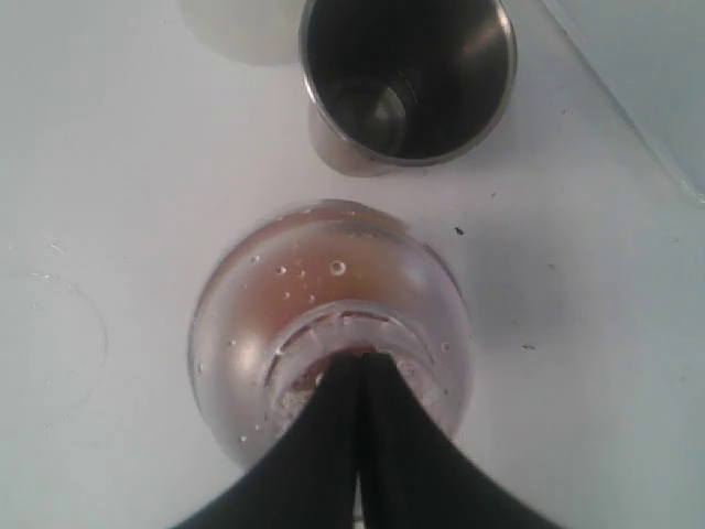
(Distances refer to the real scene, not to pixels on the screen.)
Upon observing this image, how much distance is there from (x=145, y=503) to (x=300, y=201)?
18.5 cm

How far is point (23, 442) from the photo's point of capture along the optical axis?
28.8 centimetres

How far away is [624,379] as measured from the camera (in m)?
0.348

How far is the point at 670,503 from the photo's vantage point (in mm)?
348

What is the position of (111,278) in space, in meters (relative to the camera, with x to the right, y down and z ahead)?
(-0.132, 0.021, 0.301)

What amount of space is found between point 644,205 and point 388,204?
17.3 centimetres

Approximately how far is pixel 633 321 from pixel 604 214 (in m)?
0.071

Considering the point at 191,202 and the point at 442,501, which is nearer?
the point at 442,501

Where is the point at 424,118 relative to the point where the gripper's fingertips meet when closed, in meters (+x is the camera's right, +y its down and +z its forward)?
(0.038, -0.098, 0.176)

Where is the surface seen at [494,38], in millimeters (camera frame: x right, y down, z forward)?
(58, -83, 223)

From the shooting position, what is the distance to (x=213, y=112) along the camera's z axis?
316 mm

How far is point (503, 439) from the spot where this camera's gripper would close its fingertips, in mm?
247

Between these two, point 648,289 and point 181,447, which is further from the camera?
point 648,289

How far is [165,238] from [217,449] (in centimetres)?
12.0

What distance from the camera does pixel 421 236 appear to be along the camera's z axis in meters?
0.332

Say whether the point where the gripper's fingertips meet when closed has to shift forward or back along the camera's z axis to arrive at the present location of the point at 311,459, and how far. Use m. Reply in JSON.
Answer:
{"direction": "back", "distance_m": 0.044}

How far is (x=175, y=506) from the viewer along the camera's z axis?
29.9 cm

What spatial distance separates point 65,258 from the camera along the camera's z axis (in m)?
0.298

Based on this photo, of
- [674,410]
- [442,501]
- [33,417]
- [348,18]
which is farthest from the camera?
[674,410]

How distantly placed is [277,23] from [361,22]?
82 millimetres

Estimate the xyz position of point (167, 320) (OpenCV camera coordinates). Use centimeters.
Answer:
(-10.2, 4.5, 30.4)

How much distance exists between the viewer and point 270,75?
0.324m

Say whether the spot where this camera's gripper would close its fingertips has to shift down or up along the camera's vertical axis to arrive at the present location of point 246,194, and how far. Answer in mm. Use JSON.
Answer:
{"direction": "up", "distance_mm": 58}

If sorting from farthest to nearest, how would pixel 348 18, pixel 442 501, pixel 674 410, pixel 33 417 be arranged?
pixel 674 410 > pixel 33 417 > pixel 348 18 > pixel 442 501

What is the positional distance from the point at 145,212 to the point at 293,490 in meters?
0.266

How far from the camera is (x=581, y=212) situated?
13.83 inches
